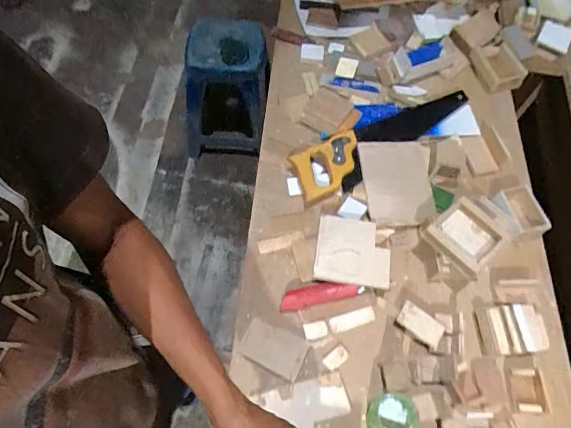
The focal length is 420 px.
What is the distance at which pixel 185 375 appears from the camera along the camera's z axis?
459mm

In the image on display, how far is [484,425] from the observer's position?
0.597 metres

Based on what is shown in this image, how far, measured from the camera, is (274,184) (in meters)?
0.789

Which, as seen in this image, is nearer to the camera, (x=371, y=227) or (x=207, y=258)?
(x=371, y=227)

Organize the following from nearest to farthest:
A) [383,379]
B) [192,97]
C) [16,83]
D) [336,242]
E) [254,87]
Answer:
[16,83] < [383,379] < [336,242] < [254,87] < [192,97]

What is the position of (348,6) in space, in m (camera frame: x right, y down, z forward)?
(0.137, -0.455, 0.914)

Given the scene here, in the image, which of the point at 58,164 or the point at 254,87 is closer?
the point at 58,164

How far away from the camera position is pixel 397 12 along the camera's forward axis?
0.895 meters

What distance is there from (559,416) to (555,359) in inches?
3.40

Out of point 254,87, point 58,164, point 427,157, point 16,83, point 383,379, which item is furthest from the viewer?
point 254,87

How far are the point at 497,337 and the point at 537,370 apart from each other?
0.217 feet

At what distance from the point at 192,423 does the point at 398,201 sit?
96.5 centimetres

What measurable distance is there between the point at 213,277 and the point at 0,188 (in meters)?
1.278

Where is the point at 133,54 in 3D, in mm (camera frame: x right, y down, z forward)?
(-702, -735, 1924)

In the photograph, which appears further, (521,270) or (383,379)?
(521,270)

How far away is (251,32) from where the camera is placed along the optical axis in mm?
1299

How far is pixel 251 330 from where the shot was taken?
65.3 centimetres

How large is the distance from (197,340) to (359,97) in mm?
604

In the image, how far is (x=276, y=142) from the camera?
0.811m

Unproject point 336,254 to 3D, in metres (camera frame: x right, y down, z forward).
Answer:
(0.082, 0.065, 0.676)

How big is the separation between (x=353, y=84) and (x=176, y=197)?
0.971 m

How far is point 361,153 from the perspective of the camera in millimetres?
769

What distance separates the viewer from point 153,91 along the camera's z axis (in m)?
1.830
